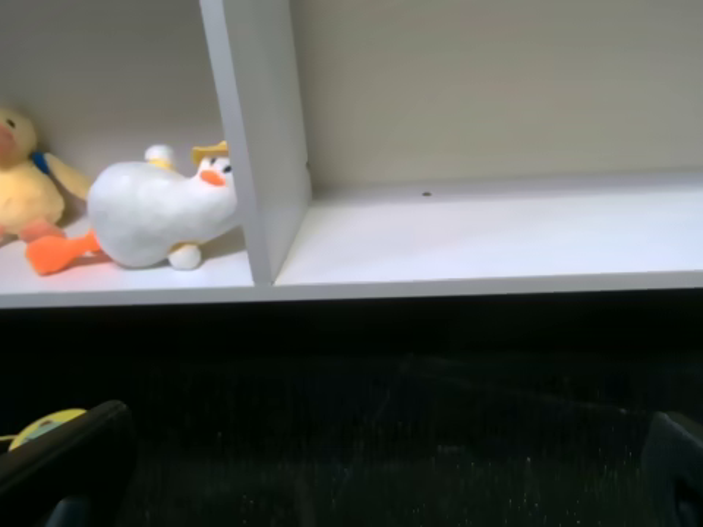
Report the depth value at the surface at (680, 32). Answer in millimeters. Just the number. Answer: 416
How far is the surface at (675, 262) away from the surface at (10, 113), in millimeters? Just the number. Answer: 537
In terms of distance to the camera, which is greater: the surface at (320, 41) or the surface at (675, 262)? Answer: surface at (320, 41)
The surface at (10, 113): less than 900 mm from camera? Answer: Yes
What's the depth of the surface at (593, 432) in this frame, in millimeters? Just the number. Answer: 297
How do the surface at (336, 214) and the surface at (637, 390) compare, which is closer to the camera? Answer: surface at (637, 390)
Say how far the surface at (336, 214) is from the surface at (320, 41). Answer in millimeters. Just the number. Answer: 154
